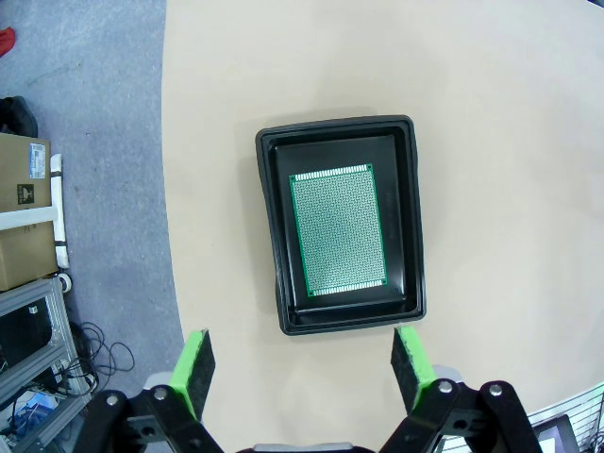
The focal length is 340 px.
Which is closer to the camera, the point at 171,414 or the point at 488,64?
the point at 171,414

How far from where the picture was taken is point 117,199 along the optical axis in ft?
3.888

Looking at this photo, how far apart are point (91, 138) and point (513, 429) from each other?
1.476 meters

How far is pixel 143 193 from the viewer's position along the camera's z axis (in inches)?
46.53

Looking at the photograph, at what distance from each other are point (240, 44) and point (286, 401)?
0.386 meters

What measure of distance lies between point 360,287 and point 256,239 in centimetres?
11.2

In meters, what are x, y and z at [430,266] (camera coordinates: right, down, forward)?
(0.131, 0.036, 0.330)

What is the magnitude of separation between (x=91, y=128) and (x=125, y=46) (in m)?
0.362

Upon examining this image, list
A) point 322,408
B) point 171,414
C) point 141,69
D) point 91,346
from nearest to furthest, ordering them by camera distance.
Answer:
1. point 171,414
2. point 322,408
3. point 141,69
4. point 91,346

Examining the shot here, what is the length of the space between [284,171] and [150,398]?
25.0 centimetres

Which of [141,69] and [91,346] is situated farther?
[91,346]

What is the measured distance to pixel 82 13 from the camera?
41.84 inches

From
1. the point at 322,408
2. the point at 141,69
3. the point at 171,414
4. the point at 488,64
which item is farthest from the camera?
the point at 141,69

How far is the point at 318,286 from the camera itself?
33.2 cm

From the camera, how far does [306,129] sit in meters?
0.284

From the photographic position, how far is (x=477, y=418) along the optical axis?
8.6cm

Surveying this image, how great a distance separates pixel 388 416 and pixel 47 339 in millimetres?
1369

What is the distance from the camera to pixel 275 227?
0.965 feet

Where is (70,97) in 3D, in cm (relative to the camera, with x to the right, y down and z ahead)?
(-98.4, -56.7, 112.4)

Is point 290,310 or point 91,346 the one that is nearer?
point 290,310

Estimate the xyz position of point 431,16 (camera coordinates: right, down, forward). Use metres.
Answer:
(0.139, -0.230, 0.295)

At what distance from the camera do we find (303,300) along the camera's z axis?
333mm

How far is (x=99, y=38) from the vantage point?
108.9 cm
